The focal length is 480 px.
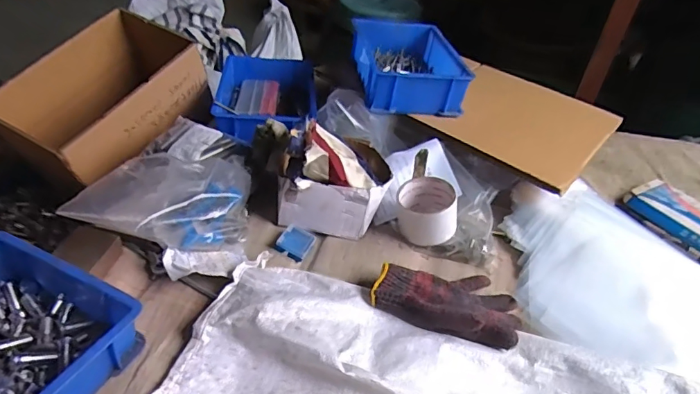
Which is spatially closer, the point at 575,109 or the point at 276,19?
the point at 575,109

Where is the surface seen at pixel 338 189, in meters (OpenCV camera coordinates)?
(-0.016, -0.011, 0.655)

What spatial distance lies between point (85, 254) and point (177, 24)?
82.5cm

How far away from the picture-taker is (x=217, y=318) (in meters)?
0.522

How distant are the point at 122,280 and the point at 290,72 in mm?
595

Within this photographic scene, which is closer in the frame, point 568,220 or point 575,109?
point 568,220

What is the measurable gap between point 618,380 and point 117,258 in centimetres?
59.7

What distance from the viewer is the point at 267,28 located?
1.341 m

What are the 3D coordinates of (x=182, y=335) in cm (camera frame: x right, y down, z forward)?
(-18.1, 15.0, 52.0)

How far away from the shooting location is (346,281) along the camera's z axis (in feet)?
1.979

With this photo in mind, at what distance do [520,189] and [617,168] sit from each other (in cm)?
30.1

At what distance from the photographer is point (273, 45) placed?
132.9 centimetres

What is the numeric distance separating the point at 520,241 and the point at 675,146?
0.561 metres

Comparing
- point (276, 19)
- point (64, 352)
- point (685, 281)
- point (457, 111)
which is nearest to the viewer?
point (64, 352)

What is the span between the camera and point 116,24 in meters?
0.943

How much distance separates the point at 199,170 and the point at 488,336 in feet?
1.242

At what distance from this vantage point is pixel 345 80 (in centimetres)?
89.4

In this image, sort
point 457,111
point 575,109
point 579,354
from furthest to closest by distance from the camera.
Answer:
point 575,109, point 457,111, point 579,354

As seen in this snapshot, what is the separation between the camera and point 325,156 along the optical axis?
2.047 ft

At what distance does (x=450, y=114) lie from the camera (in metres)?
0.819

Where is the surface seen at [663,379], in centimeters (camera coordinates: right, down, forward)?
(33.5, 19.4, 51.2)

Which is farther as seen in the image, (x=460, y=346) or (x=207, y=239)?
(x=207, y=239)

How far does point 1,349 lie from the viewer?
43.1 centimetres
